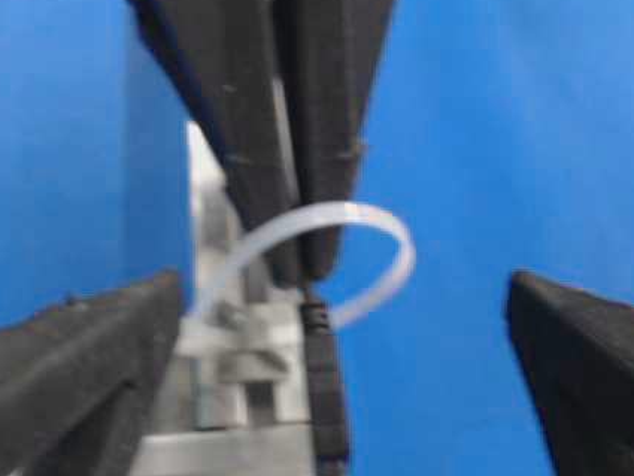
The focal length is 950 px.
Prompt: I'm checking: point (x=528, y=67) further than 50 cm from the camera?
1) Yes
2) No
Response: 2)

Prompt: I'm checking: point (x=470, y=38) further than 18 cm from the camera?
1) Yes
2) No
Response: 1)

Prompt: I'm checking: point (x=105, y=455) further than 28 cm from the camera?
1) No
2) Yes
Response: 1)

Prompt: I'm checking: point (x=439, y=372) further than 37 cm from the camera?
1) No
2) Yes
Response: 1)

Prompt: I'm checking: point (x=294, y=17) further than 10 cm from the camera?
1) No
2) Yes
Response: 2)

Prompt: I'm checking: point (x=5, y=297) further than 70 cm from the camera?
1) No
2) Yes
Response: 1)

